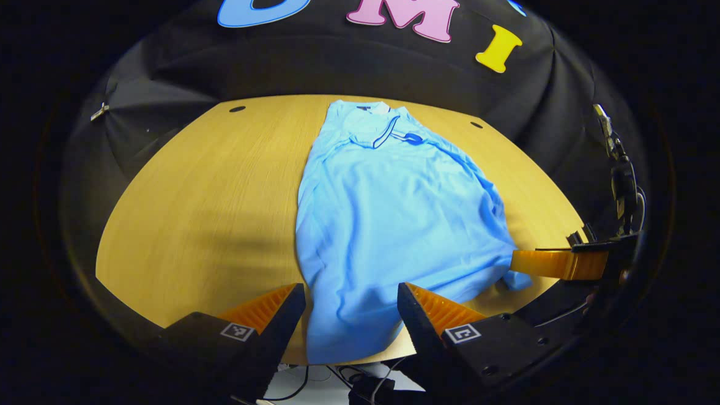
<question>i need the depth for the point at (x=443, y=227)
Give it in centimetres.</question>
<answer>21.9 centimetres.</answer>
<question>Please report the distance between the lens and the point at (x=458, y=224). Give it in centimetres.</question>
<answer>22.4 centimetres.</answer>
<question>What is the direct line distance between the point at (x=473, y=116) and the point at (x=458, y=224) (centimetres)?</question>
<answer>75.7 centimetres.</answer>
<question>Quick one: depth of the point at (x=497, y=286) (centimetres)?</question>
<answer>16.6 centimetres.</answer>
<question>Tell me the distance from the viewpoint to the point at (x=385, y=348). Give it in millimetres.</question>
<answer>118 millimetres.</answer>
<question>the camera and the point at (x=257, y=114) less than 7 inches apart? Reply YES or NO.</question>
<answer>NO.</answer>
